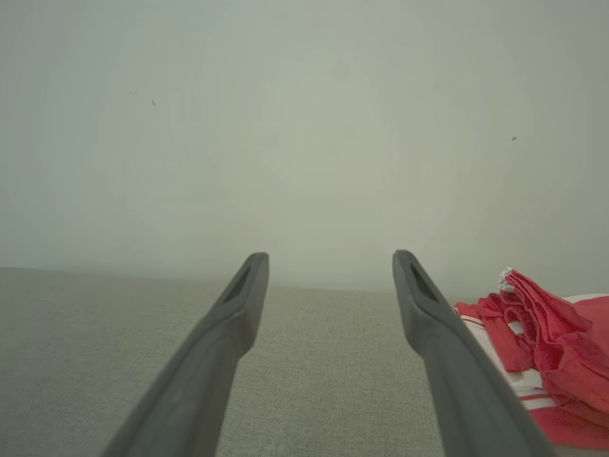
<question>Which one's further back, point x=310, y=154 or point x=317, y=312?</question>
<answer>point x=310, y=154</answer>
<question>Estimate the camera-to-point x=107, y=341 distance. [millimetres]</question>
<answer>344 millimeters</answer>
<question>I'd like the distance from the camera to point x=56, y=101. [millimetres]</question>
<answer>596 millimeters</answer>
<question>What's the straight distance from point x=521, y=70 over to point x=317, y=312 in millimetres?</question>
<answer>446 millimeters</answer>
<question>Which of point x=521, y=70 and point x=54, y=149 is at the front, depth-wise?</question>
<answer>point x=521, y=70</answer>
